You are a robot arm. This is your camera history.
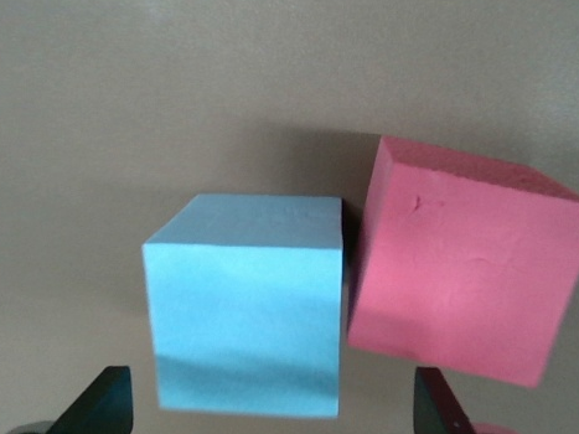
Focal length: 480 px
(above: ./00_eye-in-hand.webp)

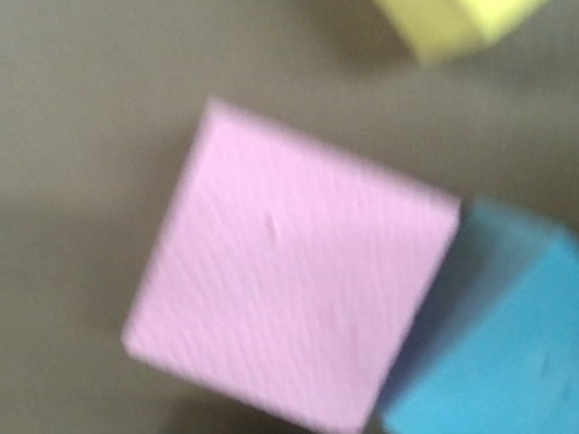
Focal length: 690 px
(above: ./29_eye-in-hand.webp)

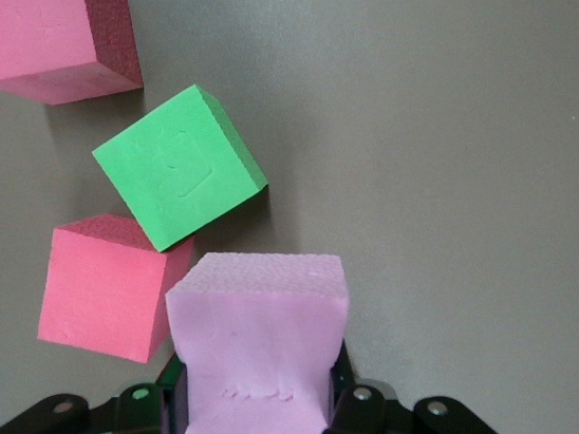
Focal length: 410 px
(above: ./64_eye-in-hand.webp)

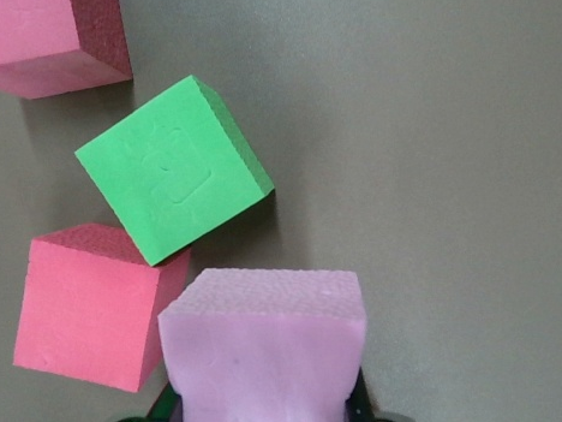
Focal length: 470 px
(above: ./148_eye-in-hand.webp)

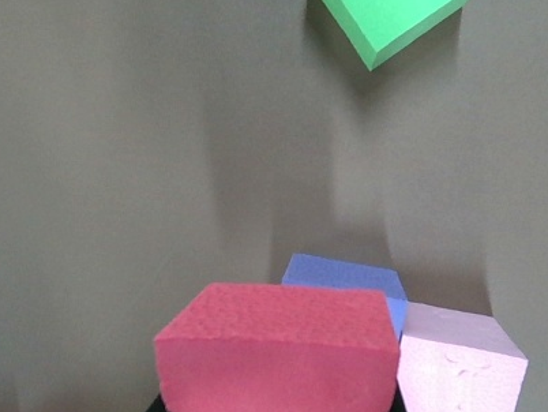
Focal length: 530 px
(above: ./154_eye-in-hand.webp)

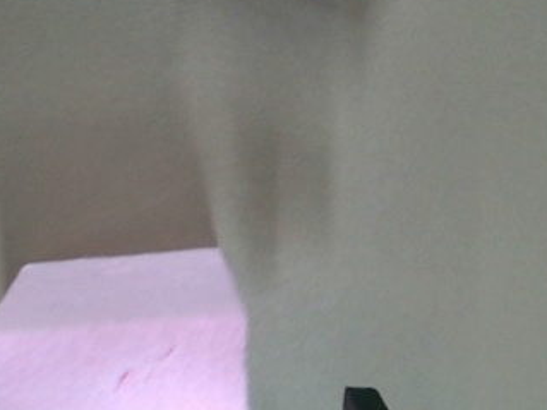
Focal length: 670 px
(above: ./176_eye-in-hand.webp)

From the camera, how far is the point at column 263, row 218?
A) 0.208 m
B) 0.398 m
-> A)
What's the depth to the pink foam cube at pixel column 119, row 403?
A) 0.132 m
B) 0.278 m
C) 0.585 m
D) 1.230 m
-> A)
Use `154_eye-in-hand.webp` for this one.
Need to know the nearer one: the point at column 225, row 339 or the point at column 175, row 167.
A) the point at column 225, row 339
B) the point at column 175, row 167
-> A)
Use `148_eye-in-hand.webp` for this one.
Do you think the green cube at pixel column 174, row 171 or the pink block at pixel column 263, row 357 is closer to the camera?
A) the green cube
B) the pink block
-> B)
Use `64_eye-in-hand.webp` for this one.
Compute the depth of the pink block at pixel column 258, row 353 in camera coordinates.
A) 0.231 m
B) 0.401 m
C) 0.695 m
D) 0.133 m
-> D)
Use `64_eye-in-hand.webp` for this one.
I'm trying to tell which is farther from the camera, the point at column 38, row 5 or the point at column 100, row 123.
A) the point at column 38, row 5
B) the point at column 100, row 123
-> B)
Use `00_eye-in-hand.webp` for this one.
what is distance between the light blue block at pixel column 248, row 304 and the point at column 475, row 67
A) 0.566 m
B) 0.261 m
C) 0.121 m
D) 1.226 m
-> C)
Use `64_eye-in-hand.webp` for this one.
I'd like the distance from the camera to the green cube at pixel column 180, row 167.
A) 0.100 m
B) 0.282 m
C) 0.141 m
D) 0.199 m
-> D)
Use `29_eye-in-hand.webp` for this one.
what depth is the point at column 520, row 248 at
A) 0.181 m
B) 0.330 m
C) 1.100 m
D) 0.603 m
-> A)
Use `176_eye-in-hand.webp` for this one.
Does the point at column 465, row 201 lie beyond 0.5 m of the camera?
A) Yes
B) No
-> B)
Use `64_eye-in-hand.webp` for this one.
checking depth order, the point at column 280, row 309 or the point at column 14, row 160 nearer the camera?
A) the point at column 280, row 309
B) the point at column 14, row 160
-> A)
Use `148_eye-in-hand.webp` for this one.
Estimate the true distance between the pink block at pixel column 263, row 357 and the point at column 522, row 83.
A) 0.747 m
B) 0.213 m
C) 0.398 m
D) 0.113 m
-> B)
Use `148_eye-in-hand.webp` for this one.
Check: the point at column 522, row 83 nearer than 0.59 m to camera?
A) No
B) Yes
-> B)
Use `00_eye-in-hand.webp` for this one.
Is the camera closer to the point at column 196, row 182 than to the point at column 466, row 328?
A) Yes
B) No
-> B)
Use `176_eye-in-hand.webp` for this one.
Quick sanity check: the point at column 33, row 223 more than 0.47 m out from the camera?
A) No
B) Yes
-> A)
